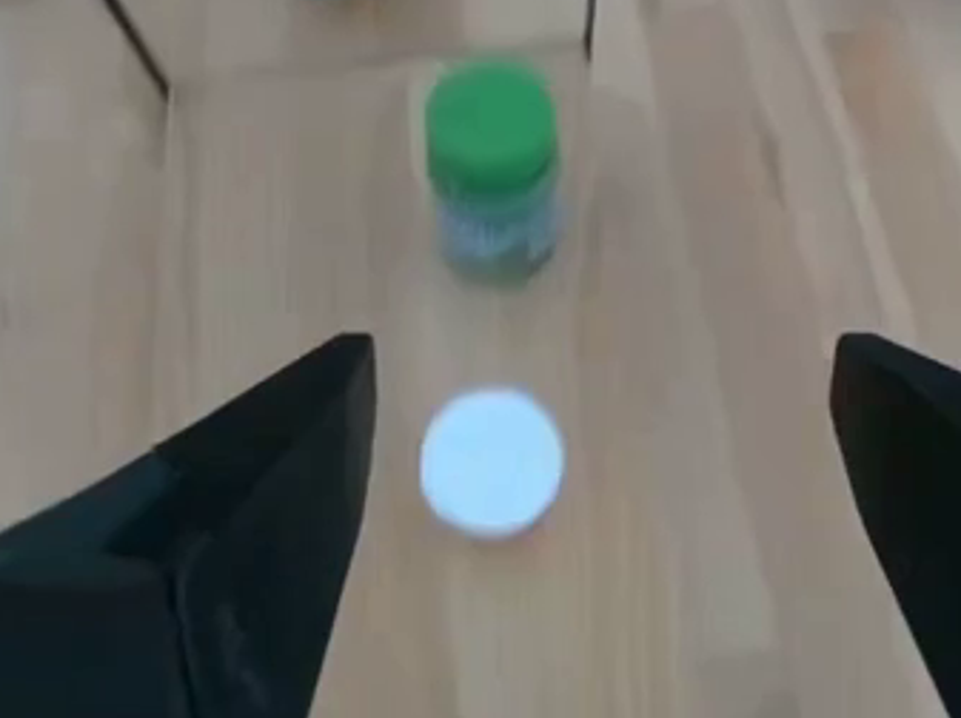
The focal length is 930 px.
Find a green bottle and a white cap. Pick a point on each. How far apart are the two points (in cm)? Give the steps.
Green bottle: pixel (491, 163), depth ≈ 31.0 cm
White cap: pixel (491, 465), depth ≈ 29.5 cm
Gap in the image plane ≈ 9.7 cm
Depth gap = 31.0 - 29.5 = 1.5 cm
Straight-line distance = sqrt(gap in the image plane^2 + depth gap^2) = sqrt(9.7^2 + 1.5^2) = 9.8 cm
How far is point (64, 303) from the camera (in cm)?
43.9
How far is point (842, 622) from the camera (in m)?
0.373
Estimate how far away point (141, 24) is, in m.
0.512
